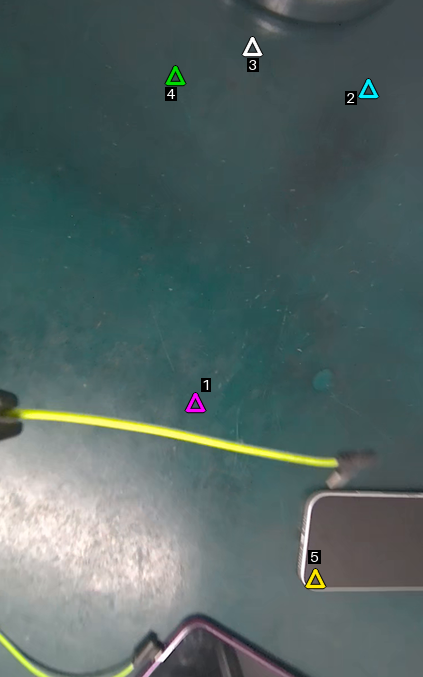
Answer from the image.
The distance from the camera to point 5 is 24.3 centimeters.
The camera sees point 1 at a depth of 23.9 centimeters.
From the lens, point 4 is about 24.9 centimeters away.
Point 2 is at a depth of 27.0 centimeters.
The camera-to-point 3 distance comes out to 25.8 centimeters.
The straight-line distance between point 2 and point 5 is 32.5 centimeters.
